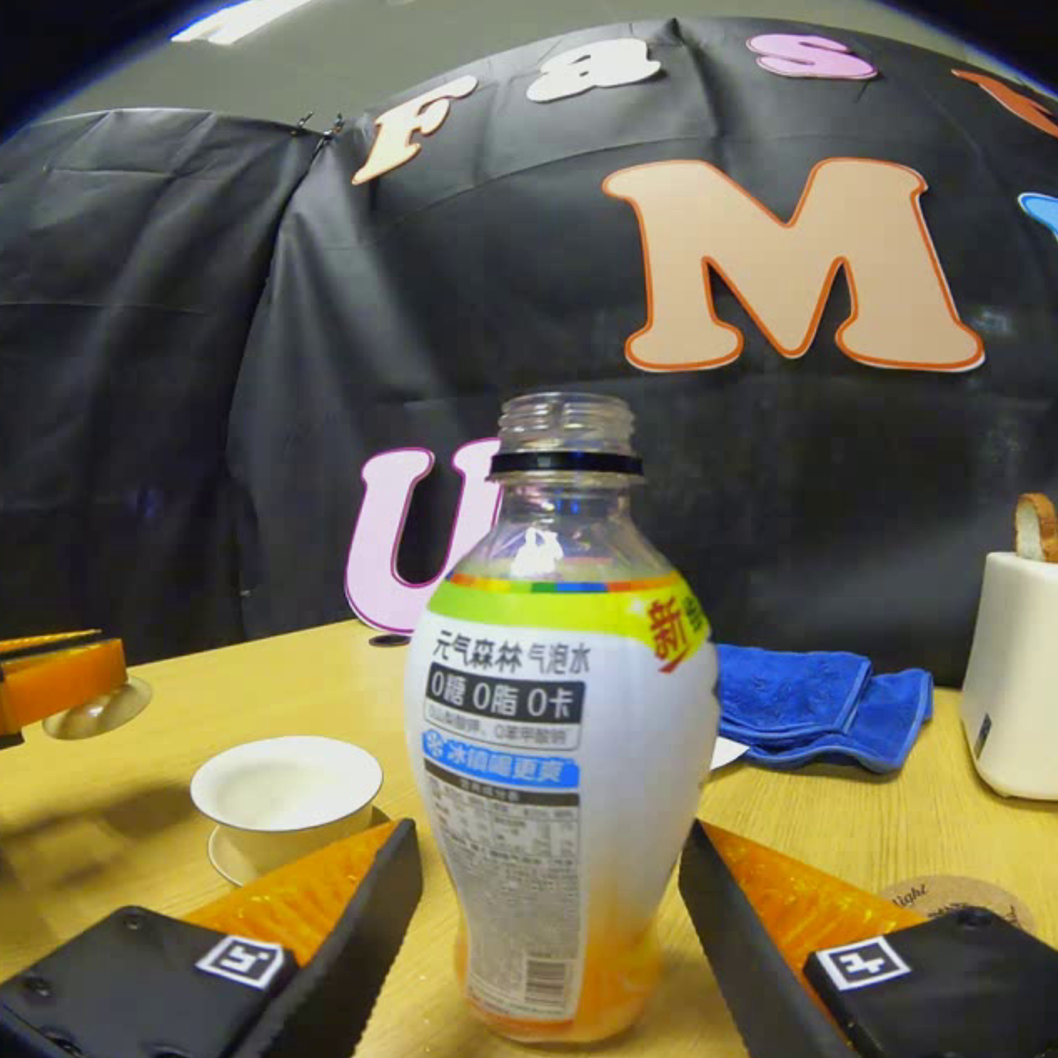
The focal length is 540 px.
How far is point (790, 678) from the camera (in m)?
0.450
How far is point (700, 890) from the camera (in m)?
0.125
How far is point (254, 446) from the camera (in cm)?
84.2
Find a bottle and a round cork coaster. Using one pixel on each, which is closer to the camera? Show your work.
Bottle: pixel (559, 698), depth ≈ 8.9 cm
Round cork coaster: pixel (923, 895), depth ≈ 17.2 cm
Depths: 8.9 < 17.2
Closer: bottle
